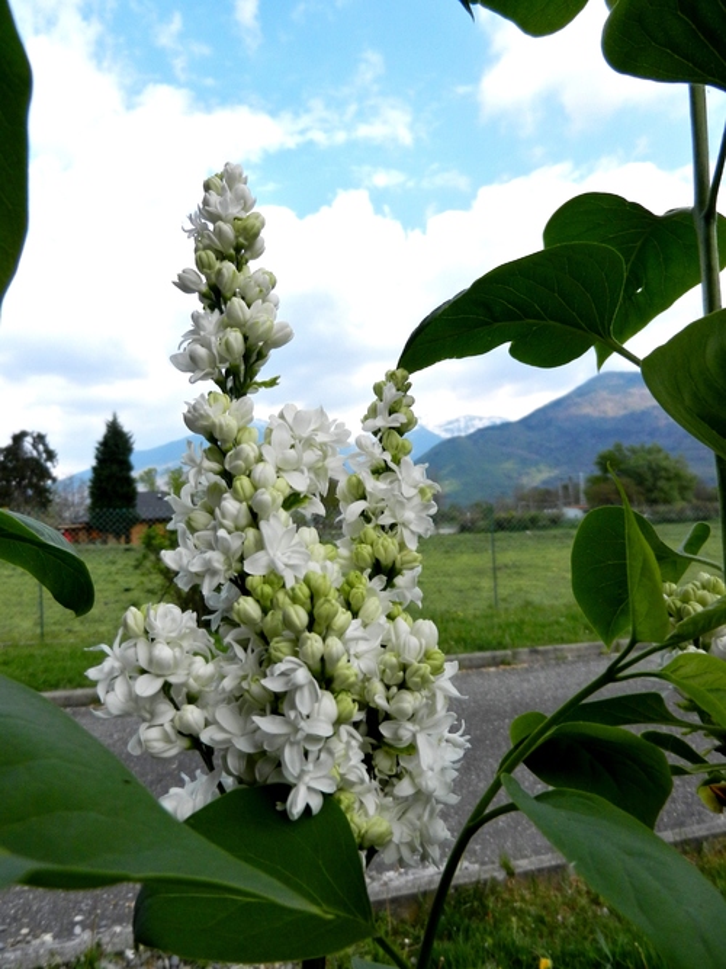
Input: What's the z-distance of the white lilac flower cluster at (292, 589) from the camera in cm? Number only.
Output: 33.1
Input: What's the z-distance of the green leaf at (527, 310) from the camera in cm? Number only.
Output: 34.1
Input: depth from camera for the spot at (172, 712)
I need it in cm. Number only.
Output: 33.2
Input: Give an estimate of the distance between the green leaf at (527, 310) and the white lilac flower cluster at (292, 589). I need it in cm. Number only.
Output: 11.9
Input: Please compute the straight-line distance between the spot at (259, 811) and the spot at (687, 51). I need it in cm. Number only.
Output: 27.8
